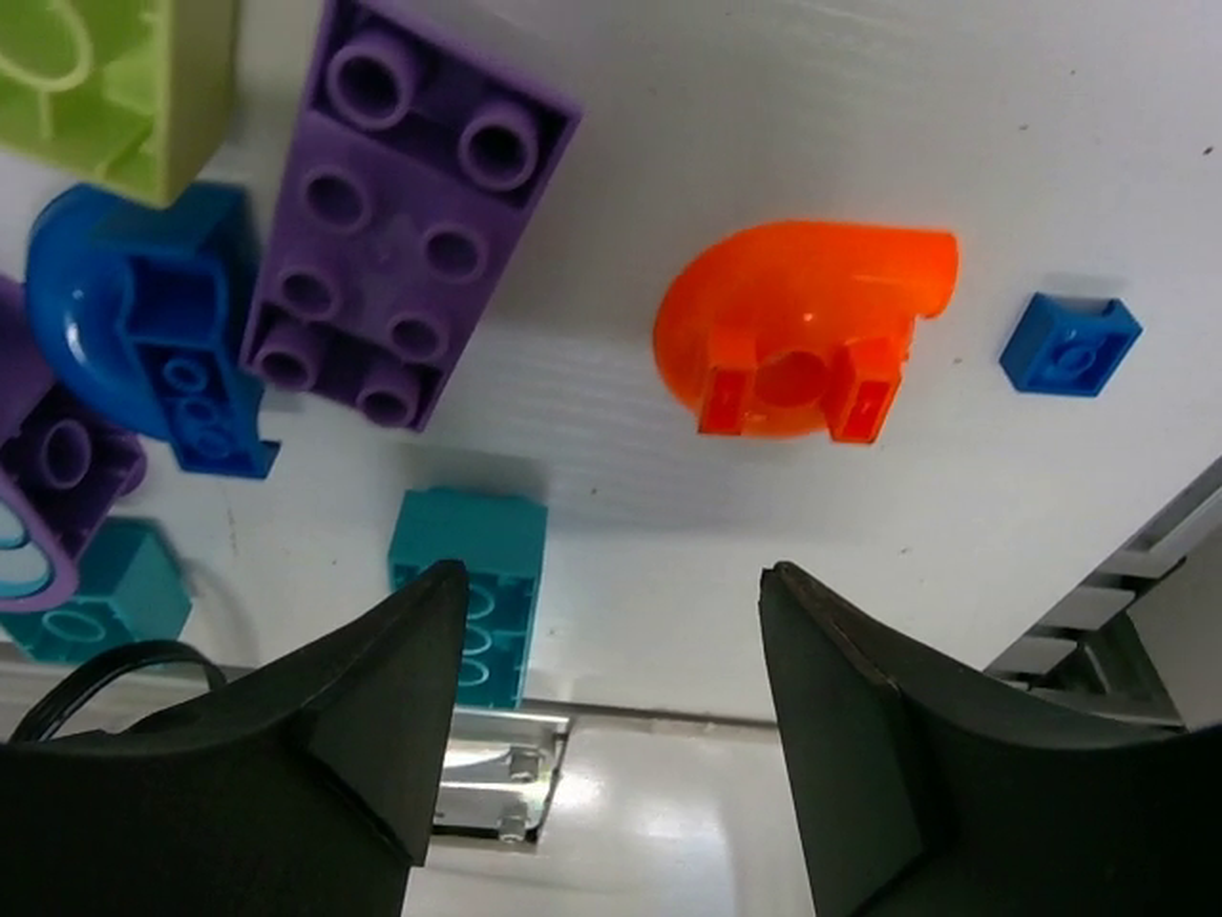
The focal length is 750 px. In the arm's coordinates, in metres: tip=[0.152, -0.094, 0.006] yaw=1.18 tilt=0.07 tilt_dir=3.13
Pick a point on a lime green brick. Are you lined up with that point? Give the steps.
Lime green brick: at (117, 86)
Where the gripper would land: (614, 481)
Offset right in the picture ≈ -0.058 m
Offset up in the picture ≈ 0.090 m
Picture right, in the arm's axes = (cos(yaw), sin(yaw)) = (cos(1.18), sin(1.18)) = (0.381, 0.925)
Picture up, in the arm's axes = (-sin(yaw), cos(yaw)) = (-0.925, 0.381)
Move = offset right · picture right + offset up · picture up = -0.058 · (0.381, 0.925) + 0.090 · (-0.925, 0.381) = (-0.105, -0.019) m
Goal = tip + move = (0.152, -0.094) + (-0.105, -0.019) = (0.047, -0.113) m
Distance to move = √((-0.105)² + (-0.019)²) = 0.107 m
Lined up (within 0.02 m)? 0.107 ≥ 0.02, so no
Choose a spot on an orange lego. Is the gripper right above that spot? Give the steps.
Orange lego: at (783, 333)
Where the gripper would land: (614, 481)
Offset right in the picture ≈ 0.029 m
Offset up in the picture ≈ 0.048 m
Picture right, in the arm's axes = (cos(yaw), sin(yaw)) = (cos(1.18), sin(1.18)) = (0.381, 0.925)
Picture up, in the arm's axes = (-sin(yaw), cos(yaw)) = (-0.925, 0.381)
Move = offset right · picture right + offset up · picture up = 0.029 · (0.381, 0.925) + 0.048 · (-0.925, 0.381) = (-0.033, 0.045) m
Goal = tip + move = (0.152, -0.094) + (-0.033, 0.045) = (0.119, -0.049) m
Distance to move = √((-0.033)² + 0.045²) = 0.056 m
Lined up (within 0.02 m)? 0.056 ≥ 0.02, so no
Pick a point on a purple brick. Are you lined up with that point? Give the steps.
Purple brick: at (426, 151)
Where the gripper would land: (614, 481)
Offset right in the picture ≈ -0.023 m
Offset up in the picture ≈ 0.081 m
Picture right, in the arm's axes = (cos(yaw), sin(yaw)) = (cos(1.18), sin(1.18)) = (0.381, 0.925)
Picture up, in the arm's axes = (-sin(yaw), cos(yaw)) = (-0.925, 0.381)
Move = offset right · picture right + offset up · picture up = -0.023 · (0.381, 0.925) + 0.081 · (-0.925, 0.381) = (-0.084, 0.010) m
Goal = tip + move = (0.152, -0.094) + (-0.084, 0.010) = (0.068, -0.084) m
Distance to move = √((-0.084)² + 0.010²) = 0.085 m
Lined up (within 0.02 m)? 0.085 ≥ 0.02, so no
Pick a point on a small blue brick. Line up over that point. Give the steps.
Small blue brick: at (1066, 348)
Where the gripper would land: (614, 481)
Offset right in the picture ≈ 0.079 m
Offset up in the picture ≈ 0.044 m
Picture right, in the arm's axes = (cos(yaw), sin(yaw)) = (cos(1.18), sin(1.18)) = (0.381, 0.925)
Picture up, in the arm's axes = (-sin(yaw), cos(yaw)) = (-0.925, 0.381)
Move = offset right · picture right + offset up · picture up = 0.079 · (0.381, 0.925) + 0.044 · (-0.925, 0.381) = (-0.011, 0.090) m
Goal = tip + move = (0.152, -0.094) + (-0.011, 0.090) = (0.141, -0.004) m
Distance to move = √((-0.011)² + 0.090²) = 0.091 m
Already lined up (within 0.02 m)? 0.091 ≥ 0.02, so no
